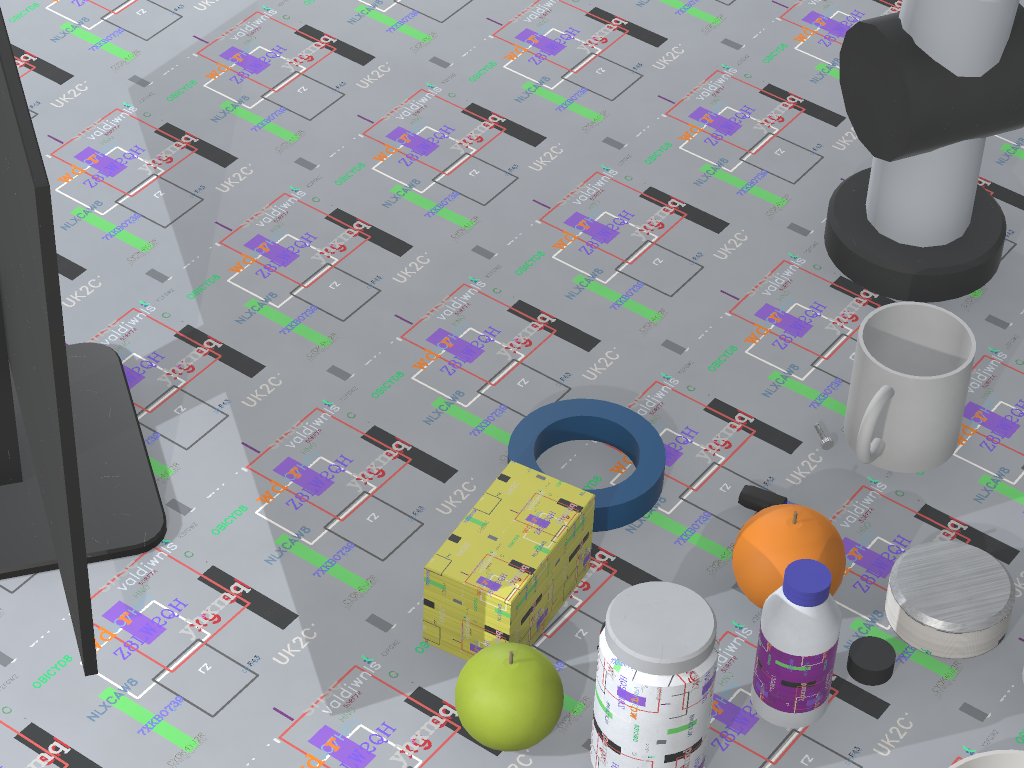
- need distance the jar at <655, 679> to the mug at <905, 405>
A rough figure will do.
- 0.4 m
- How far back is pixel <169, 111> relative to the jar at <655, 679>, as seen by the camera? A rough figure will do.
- 0.6 m
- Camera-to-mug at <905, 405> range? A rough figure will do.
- 2.0 m
